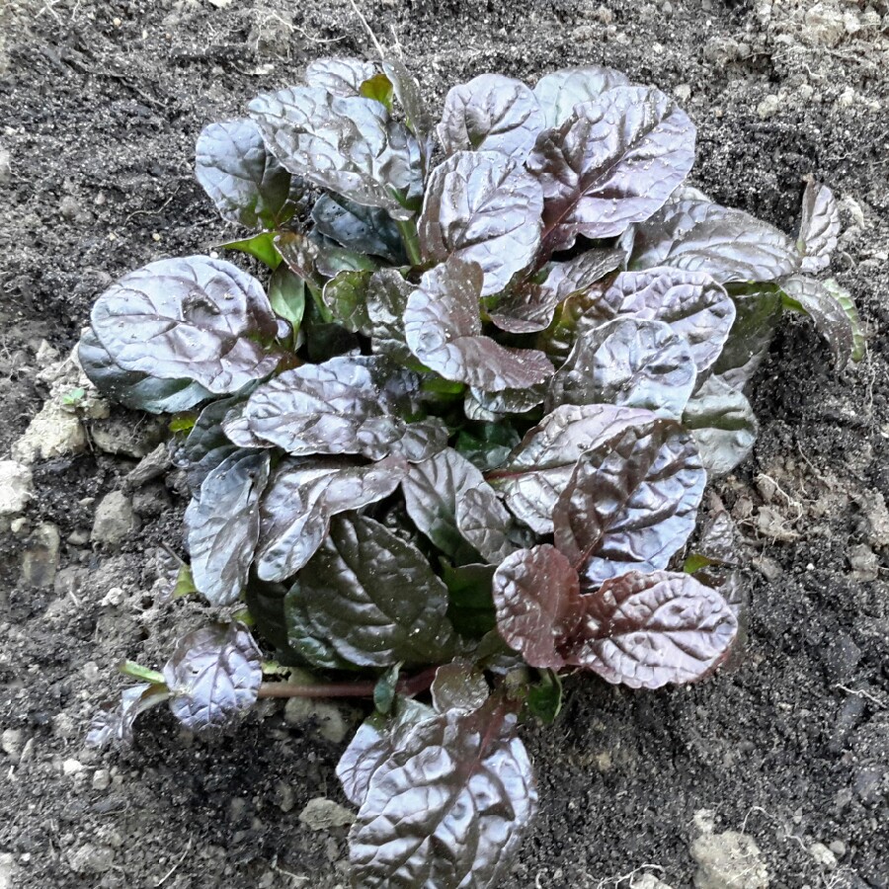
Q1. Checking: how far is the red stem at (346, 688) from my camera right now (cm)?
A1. Maybe 41.9cm.

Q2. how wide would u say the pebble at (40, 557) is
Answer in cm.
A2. Approximately 1.3cm.

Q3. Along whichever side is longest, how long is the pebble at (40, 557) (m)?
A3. Maybe 0.024m.

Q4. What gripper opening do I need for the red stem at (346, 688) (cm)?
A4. Around 0.5cm across.

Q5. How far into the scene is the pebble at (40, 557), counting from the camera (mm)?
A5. About 464mm.

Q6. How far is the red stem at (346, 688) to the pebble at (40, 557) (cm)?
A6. They're about 13.1cm apart.

